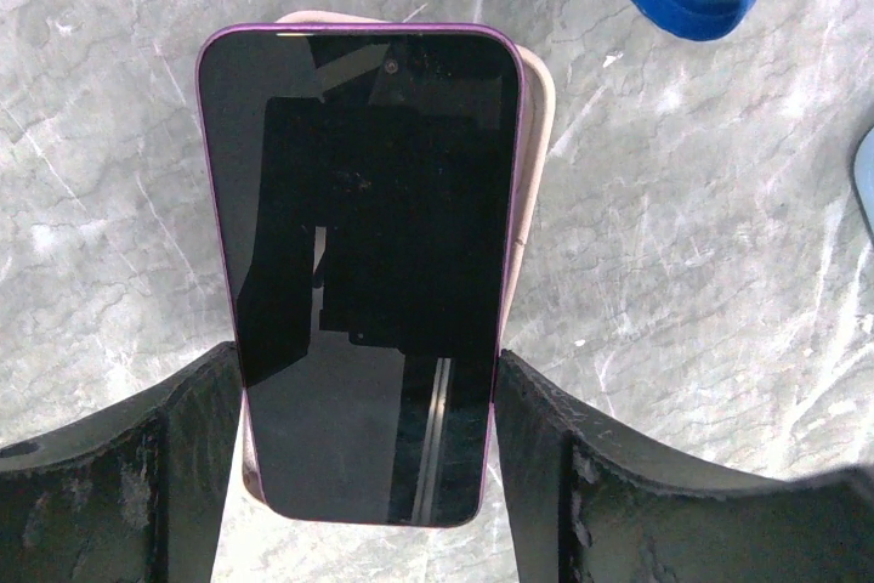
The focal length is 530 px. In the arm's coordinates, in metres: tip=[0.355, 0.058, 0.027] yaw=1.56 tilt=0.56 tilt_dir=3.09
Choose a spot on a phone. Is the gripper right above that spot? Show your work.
Phone: at (362, 114)
Spot straight below the gripper: (373, 356)
Error right in the picture ≈ -0.002 m
Error up in the picture ≈ 0.065 m
Picture right, in the arm's axes = (cos(yaw), sin(yaw)) = (cos(1.56), sin(1.56)) = (0.011, 1.000)
Picture up, in the arm's axes = (-sin(yaw), cos(yaw)) = (-1.000, 0.011)
Move = error right × picture right + error up × picture up = -0.002 × (0.011, 1.000) + 0.065 × (-1.000, 0.011) = (-0.065, -0.001) m
Goal = tip + move = (0.355, 0.058) + (-0.065, -0.001) = (0.290, 0.057) m
Distance to move = √((-0.065)² + (-0.001)²) = 0.065 m
Lined up (within 0.02 m)? 0.065 ≥ 0.02, so no
